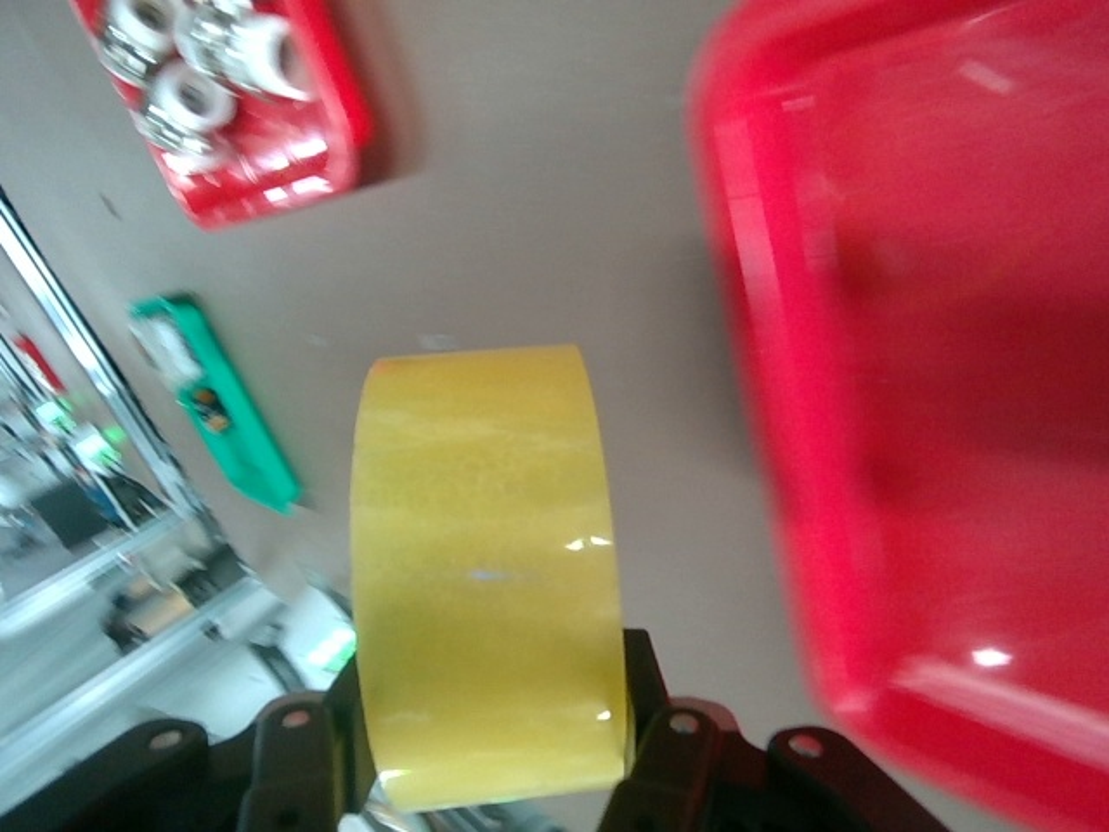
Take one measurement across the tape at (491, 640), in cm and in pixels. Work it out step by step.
Actual span ≈ 4.8 cm
Opposite edges: (354, 588), (615, 568)
Span in pixels = √((615 - 354)² + (588 - 568)²) = 262 px
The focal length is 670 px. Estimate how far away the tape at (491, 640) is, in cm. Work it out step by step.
Distance from the camera = focal length · actual span / span in pixels = 670 · 4.8 / 262 = 12.3 cm
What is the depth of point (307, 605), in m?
1.144
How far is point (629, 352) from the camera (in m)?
0.343
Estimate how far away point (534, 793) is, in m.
0.132
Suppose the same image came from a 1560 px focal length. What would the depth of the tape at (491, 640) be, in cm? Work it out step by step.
Distance from the camera = focal length · actual span / span in pixels = 1560 · 4.8 / 262 = 28.6 cm
